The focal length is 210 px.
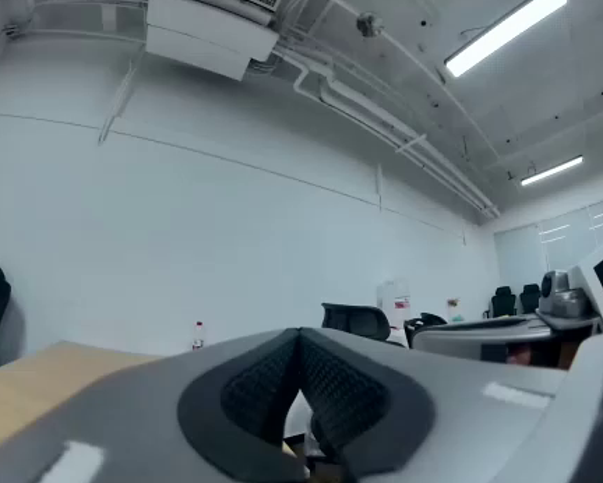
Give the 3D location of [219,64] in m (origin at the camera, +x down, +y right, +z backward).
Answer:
(-1.459, -0.685, -1.347)

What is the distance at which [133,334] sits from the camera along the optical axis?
3.227ft

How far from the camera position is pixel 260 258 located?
4.925ft

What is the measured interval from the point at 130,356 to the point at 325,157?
2307 mm

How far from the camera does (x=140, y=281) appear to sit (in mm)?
1066

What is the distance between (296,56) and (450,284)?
3797mm

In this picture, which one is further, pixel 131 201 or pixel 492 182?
pixel 492 182

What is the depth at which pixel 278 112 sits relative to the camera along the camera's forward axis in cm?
191.6

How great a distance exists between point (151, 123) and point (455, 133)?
15.883 feet

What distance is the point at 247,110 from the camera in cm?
172.7

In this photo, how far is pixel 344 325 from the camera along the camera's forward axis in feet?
2.959

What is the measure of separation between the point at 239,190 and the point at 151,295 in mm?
934

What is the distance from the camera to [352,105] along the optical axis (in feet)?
5.949

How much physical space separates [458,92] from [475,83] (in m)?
0.283

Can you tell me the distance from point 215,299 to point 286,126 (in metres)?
1.709

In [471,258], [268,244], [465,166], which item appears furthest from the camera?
[471,258]

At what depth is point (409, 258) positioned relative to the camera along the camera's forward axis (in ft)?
8.313

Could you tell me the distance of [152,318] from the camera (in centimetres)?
106.2

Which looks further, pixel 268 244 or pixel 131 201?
pixel 268 244

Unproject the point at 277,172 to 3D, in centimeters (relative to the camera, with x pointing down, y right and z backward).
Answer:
(-59.5, -21.2, -174.4)

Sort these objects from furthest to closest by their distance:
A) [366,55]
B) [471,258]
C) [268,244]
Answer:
[471,258] > [366,55] > [268,244]

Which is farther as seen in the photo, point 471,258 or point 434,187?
point 471,258

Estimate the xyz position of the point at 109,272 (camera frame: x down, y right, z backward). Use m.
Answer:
(0.201, -1.115, -0.976)
